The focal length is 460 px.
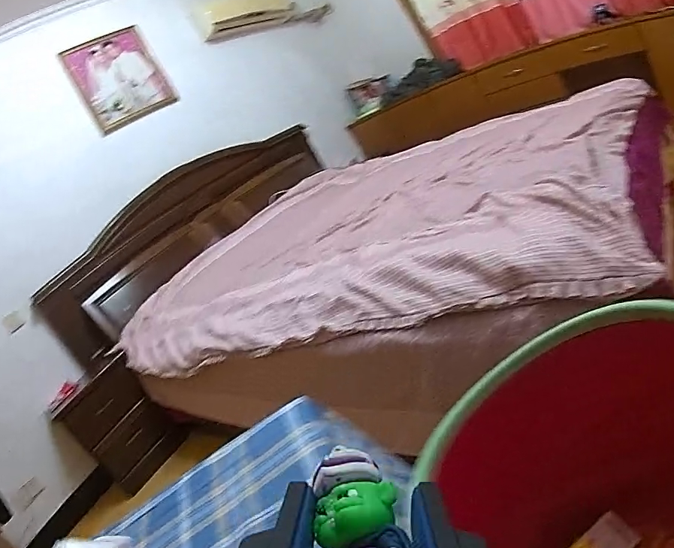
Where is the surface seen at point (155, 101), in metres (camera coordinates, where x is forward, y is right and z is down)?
(2.565, -1.097, -1.108)

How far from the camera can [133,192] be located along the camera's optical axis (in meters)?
2.401

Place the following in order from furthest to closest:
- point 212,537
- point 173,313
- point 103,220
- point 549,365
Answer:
point 103,220 → point 173,313 → point 212,537 → point 549,365

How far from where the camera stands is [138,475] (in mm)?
1777

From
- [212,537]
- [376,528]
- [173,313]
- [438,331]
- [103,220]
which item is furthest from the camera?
[103,220]

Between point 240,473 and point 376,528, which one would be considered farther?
point 240,473

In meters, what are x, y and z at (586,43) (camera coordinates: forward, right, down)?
(2.215, 1.407, -1.467)

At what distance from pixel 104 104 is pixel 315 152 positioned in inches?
61.25

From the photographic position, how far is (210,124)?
2806mm

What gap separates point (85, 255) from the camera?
6.898 ft

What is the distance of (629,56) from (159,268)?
2.877 m

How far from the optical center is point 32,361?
1879 millimetres

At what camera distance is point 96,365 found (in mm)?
1934

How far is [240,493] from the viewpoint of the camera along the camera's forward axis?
0.401m

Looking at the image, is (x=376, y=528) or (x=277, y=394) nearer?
(x=376, y=528)

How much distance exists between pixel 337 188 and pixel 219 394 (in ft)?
4.745

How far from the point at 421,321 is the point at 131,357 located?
1.510m

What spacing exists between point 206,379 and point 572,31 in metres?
2.902

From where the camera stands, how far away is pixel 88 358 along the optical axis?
6.768 feet

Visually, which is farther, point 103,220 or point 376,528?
point 103,220

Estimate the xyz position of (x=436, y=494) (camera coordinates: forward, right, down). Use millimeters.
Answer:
(104, 25, 54)

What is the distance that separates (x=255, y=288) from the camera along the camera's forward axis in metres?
1.435

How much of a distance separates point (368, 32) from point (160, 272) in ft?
8.399
